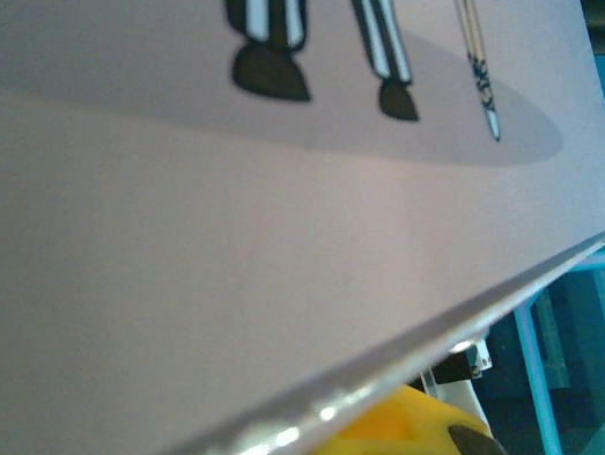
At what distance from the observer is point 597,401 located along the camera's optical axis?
0.548m

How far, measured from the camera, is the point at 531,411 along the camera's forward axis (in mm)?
563

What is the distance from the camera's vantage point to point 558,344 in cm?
56.2

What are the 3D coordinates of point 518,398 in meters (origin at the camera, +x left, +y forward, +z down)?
(-0.266, 0.569, 0.210)

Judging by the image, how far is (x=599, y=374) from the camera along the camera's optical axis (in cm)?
54.8

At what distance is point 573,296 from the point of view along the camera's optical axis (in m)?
0.559

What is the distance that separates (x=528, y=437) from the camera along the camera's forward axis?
1.847ft

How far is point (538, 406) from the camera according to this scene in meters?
0.562

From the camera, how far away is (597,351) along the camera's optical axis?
549mm

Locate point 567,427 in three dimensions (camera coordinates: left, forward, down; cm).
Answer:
(-31.6, 55.5, 23.8)

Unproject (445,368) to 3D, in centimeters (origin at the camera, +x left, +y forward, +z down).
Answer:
(-6.1, 19.7, 6.0)

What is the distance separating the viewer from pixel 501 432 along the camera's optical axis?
572 mm
